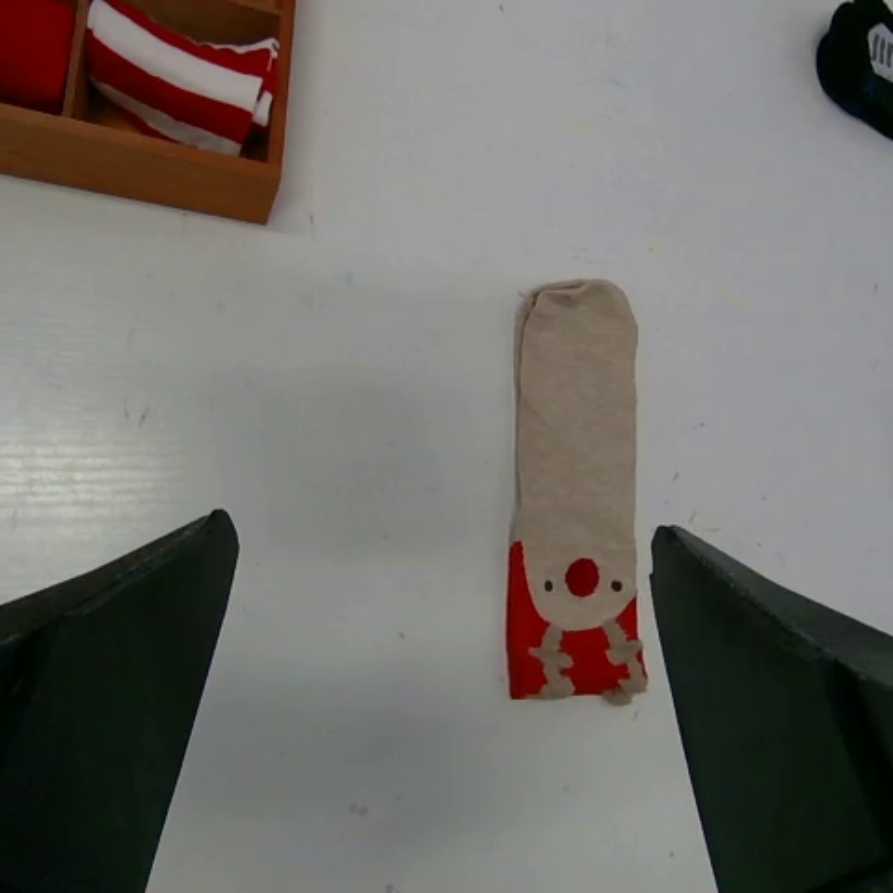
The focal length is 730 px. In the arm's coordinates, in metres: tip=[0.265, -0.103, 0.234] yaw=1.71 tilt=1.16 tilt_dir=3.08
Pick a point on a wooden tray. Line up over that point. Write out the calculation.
Wooden tray: pixel (82, 147)
Spot straight below the gripper: (267, 584)
Error right in the image ≈ -0.099 m
Error up in the image ≈ 0.180 m
Image right, in the arm's axes = (cos(yaw), sin(yaw)) = (cos(1.71), sin(1.71)) = (-0.139, 0.990)
Image up, in the arm's axes = (-sin(yaw), cos(yaw)) = (-0.990, -0.139)
Move = error right × image right + error up × image up = -0.099 × (-0.139, 0.990) + 0.180 × (-0.990, -0.139) = (-0.164, -0.123) m
Goal = tip + move = (0.265, -0.103) + (-0.164, -0.123) = (0.101, -0.226) m
Distance to move = √((-0.164)² + (-0.123)²) = 0.205 m
Already lined up (within 0.02 m)? 0.205 ≥ 0.02, so no
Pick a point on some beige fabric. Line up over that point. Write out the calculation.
Beige fabric: pixel (577, 330)
Spot straight below the gripper: (267, 584)
Error right in the image ≈ 0.165 m
Error up in the image ≈ 0.153 m
Image right, in the arm's axes = (cos(yaw), sin(yaw)) = (cos(1.71), sin(1.71)) = (-0.139, 0.990)
Image up, in the arm's axes = (-sin(yaw), cos(yaw)) = (-0.990, -0.139)
Move = error right × image right + error up × image up = 0.165 × (-0.139, 0.990) + 0.153 × (-0.990, -0.139) = (-0.174, 0.142) m
Goal = tip + move = (0.265, -0.103) + (-0.174, 0.142) = (0.091, 0.039) m
Distance to move = √((-0.174)² + 0.142²) = 0.225 m
Already lined up (within 0.02 m)? 0.225 ≥ 0.02, so no
